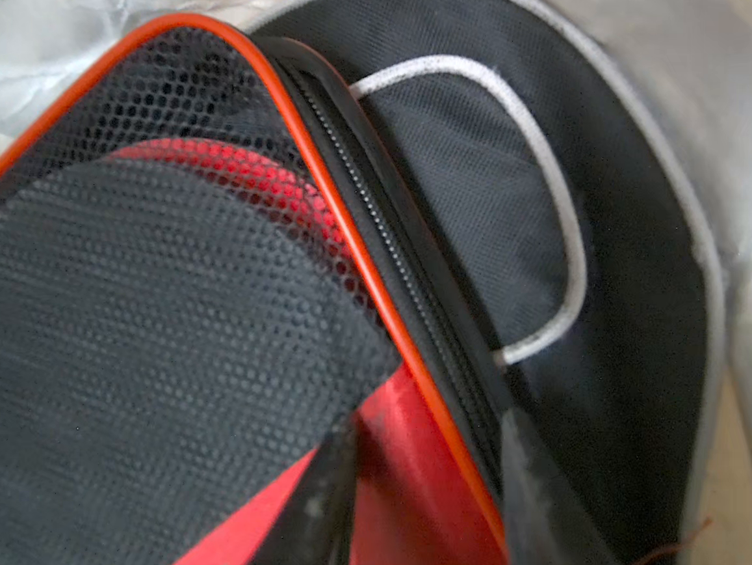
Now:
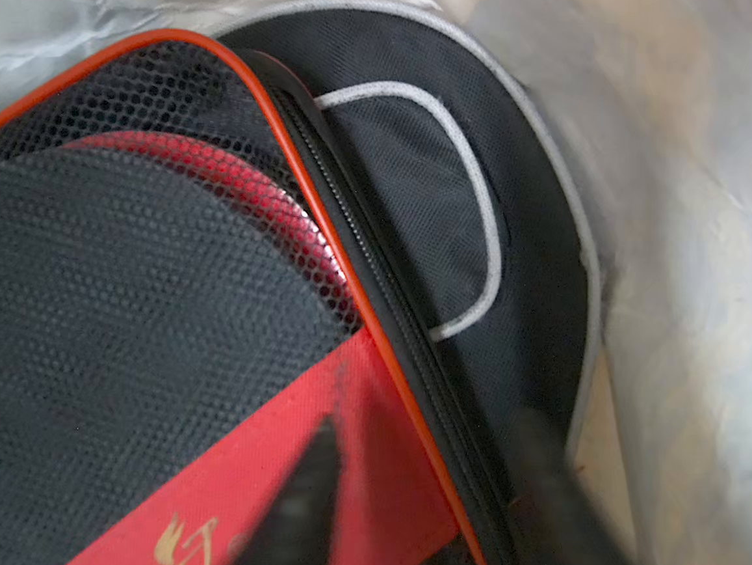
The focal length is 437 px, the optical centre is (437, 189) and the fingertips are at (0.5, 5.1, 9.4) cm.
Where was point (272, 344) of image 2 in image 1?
[316, 371]
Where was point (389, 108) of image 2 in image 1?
[435, 87]
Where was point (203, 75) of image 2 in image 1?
[213, 63]
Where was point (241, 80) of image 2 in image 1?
[248, 62]
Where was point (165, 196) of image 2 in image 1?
[195, 207]
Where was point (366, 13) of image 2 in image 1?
out of view
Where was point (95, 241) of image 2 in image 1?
[128, 260]
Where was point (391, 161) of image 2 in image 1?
[442, 151]
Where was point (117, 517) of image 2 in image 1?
[167, 563]
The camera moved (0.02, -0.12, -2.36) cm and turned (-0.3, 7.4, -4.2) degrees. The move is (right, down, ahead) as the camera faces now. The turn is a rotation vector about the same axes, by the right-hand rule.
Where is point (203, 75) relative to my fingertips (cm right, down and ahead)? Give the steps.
Same point in image 1: (213, 63)
Lens distortion: small
Without the rotation = (213, 63) rotated by (0.3, -7.4, 4.2) degrees = (147, 31)
Parallax in x = 147 - 203 = -56 px
Pixels from centre = 147 - 437 = -290 px
Depth = (focal length · move right - pixels from centre · move ahead) / parallax = (437 · 0.02 - (-290) · (-2.36)) / (-56) = (8.74 - 684.4) / (-56) = -675.66 / (-56) = 12.1 cm
Right of the camera ≈ -6.5 cm
Down from the camera ≈ -2.9 cm
From the fingertips = (right, down, depth) - fingertips = (-6.5, -2.9, 12.1) - (0.5, 5.1, 9.4) = (-7.0, -8.0, 2.7) cm
Between the fingers? no
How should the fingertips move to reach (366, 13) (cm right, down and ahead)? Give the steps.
Same point in image 1: out of view, so can't triangulate
Depth ≈ 14.1 cm
Right of the camera ≈ -2.3 cm
Down from the camera ≈ -5.3 cm
From the fingertips = (right, down, depth) - fingertips = (-2.3, -5.3, 14.1) - (0.5, 5.1, 9.4) = (-2.8, -10.4, 4.7) cm
Between the fingers? no
